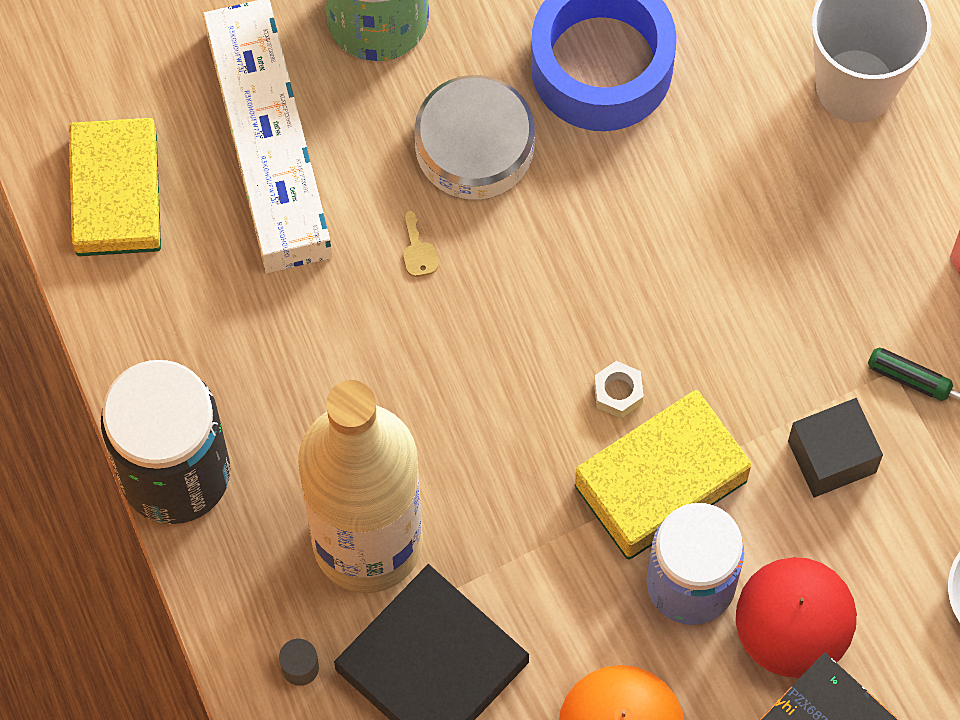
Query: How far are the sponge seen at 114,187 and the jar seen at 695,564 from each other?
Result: 1.6 feet
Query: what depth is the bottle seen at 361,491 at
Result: 7.1 feet
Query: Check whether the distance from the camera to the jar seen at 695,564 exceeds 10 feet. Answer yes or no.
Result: no
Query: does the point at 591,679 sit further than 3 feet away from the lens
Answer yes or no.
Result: yes
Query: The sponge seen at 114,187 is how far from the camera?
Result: 7.9 feet
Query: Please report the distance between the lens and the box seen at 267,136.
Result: 7.9 feet
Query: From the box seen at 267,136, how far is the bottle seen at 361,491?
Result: 1.2 feet
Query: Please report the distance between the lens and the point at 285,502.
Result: 7.8 feet
